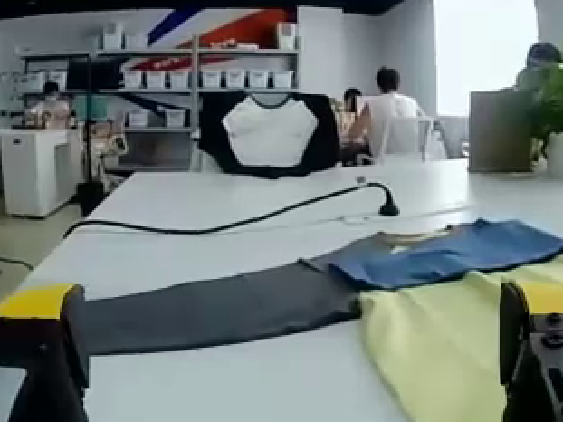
measured depth of the point at (187, 53)	4.93 m
closer one (the point at (319, 44), the point at (229, 292))	The point at (229, 292)
the point at (388, 46) depth (from camera)	5.27 m
nearest to cam (the point at (24, 249)|the point at (286, 22))	The point at (24, 249)
depth to the point at (93, 113)	3.47 m
spatial distance the point at (229, 292) to the point at (286, 22)	5.37 m
